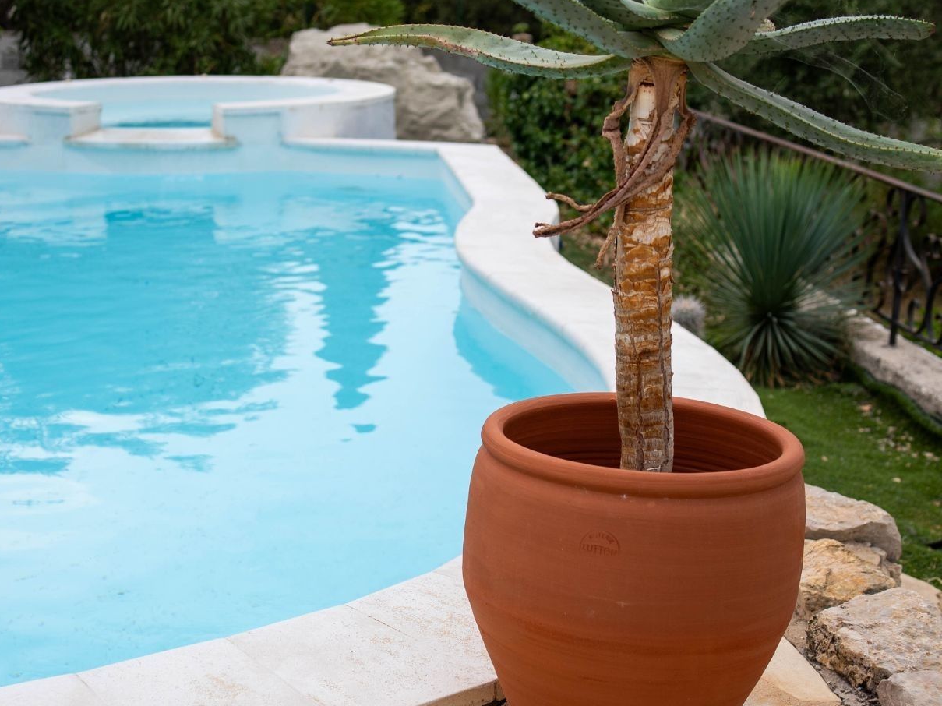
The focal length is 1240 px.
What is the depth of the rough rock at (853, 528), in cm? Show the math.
Edge pixels: (806, 513), (901, 537)
Actual size ≈ 27.3 cm
Size in the image = sqrt((901 - 806)^2 + (537 - 513)^2) = 98 px
Depth = focal length * actual size / size in the image = 1240 * 27.3 / 98 = 345.4 cm
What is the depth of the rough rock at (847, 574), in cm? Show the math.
Edge pixels: (800, 579), (898, 579)
Actual size ≈ 24.7 cm
Size in the image = 898 - 800 = 98 px
Depth = focal length * actual size / size in the image = 1240 * 24.7 / 98 = 312.5 cm
